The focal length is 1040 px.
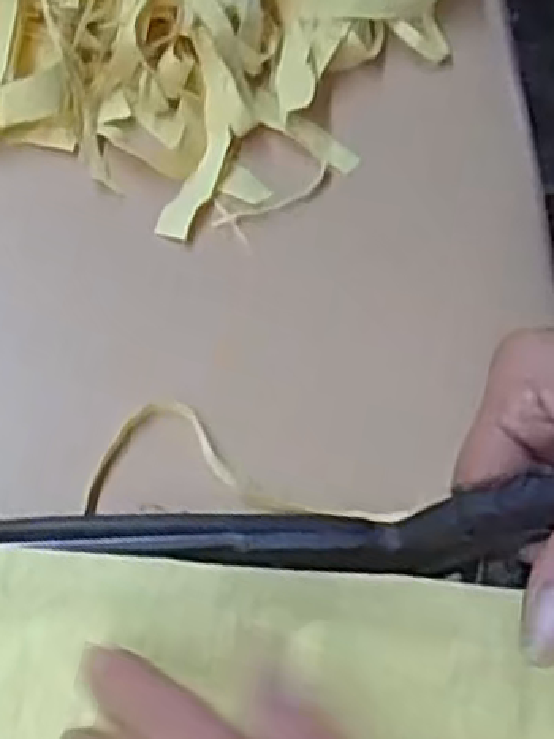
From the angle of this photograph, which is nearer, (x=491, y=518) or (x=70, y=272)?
(x=491, y=518)

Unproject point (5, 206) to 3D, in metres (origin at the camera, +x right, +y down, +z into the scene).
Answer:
(-0.098, -0.058, 0.363)

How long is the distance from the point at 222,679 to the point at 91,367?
132mm

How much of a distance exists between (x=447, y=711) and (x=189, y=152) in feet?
0.647

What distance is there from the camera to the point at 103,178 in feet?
1.187

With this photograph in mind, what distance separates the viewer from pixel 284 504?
0.313 meters

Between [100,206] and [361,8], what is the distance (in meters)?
0.137

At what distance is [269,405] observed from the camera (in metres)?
0.369

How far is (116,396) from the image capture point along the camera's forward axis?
0.380 meters

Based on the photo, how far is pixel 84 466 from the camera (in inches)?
15.18

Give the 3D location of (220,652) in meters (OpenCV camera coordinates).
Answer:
(-0.016, 0.073, 0.286)

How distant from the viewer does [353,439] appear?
0.368 metres

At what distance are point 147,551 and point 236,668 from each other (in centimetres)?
3.8

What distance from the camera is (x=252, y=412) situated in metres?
0.369

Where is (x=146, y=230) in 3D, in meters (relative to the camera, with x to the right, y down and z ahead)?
(-0.046, -0.049, 0.364)

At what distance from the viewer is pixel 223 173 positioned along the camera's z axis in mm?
372

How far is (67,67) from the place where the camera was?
0.361 metres

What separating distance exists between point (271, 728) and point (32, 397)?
0.183 meters

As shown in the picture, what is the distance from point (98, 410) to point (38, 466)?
31 mm
